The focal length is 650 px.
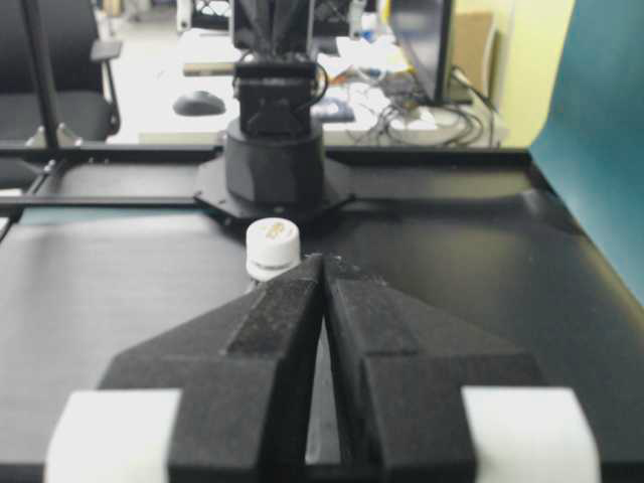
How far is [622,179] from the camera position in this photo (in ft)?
1.697

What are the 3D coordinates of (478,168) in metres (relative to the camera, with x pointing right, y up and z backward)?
(0.168, 0.086, -0.686)

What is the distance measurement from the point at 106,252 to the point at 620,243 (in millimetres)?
407

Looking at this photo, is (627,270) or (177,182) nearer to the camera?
(627,270)

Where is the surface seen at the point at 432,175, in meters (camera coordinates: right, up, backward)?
(0.116, 0.077, -0.666)

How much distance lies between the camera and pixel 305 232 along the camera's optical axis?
21.62 inches

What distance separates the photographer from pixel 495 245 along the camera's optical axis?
0.555m

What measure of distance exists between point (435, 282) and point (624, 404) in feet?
0.529

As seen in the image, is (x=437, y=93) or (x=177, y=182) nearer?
(x=177, y=182)

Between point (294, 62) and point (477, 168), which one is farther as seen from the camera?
point (477, 168)

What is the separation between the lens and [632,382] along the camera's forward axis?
1.325 ft

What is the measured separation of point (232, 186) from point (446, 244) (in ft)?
0.604

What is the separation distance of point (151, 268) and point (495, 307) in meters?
0.261

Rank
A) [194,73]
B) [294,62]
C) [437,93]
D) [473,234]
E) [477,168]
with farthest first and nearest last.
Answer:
1. [194,73]
2. [437,93]
3. [477,168]
4. [473,234]
5. [294,62]

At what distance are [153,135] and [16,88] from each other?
0.929 metres

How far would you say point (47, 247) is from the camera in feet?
1.724

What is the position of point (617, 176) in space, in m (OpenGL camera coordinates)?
(0.240, 0.060, -0.524)

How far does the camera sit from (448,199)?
0.621 meters

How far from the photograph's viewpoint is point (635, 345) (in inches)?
17.22

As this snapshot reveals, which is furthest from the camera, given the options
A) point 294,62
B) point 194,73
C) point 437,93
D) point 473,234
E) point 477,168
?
point 194,73

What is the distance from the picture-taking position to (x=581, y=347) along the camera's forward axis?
0.437 metres

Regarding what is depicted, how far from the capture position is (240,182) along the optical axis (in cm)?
52.1

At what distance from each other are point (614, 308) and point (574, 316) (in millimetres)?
34
